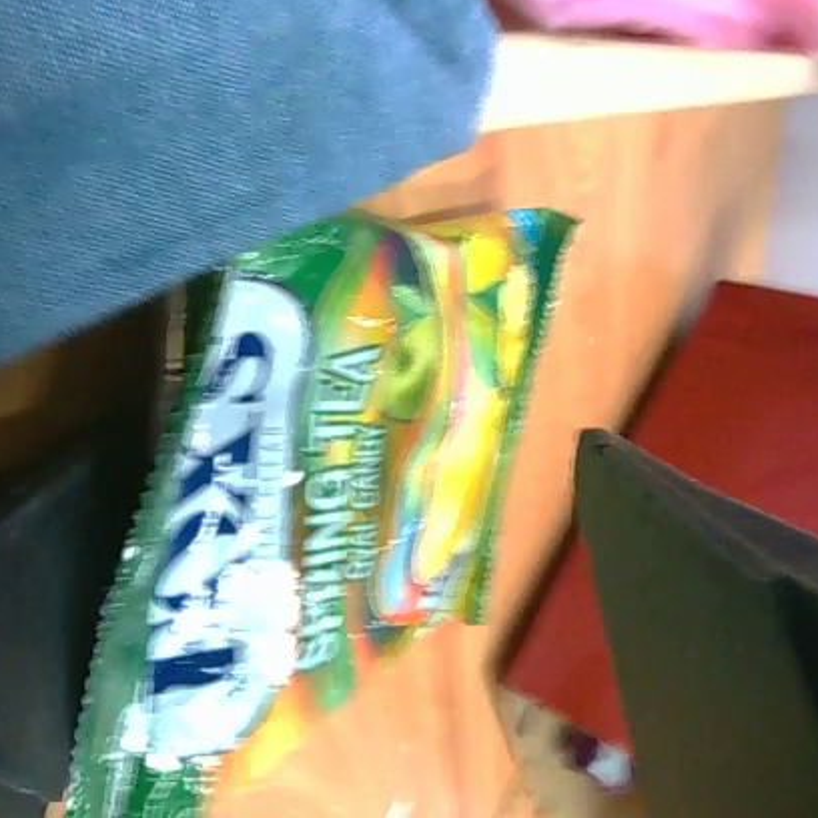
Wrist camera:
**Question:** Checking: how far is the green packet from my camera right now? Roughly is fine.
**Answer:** Its depth is about 6 inches.

